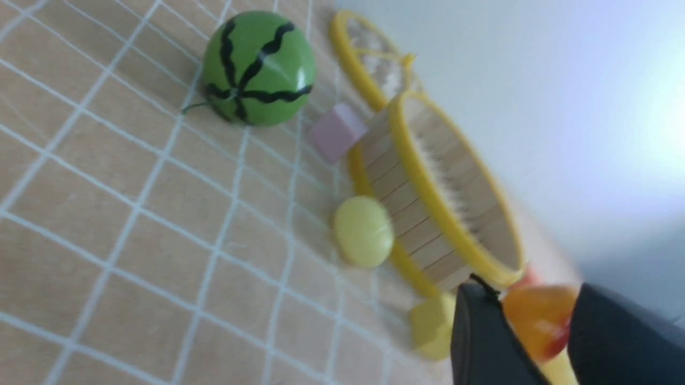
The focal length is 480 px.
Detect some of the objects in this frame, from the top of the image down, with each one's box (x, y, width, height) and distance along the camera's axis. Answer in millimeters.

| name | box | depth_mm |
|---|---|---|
| green striped watermelon | [202, 11, 114, 115] | 308 |
| yellow-rimmed wooden basket | [348, 92, 176, 204] | 354 |
| pink block | [308, 103, 59, 60] | 410 |
| pale yellow ball | [333, 196, 61, 71] | 359 |
| yellow block | [409, 293, 47, 67] | 385 |

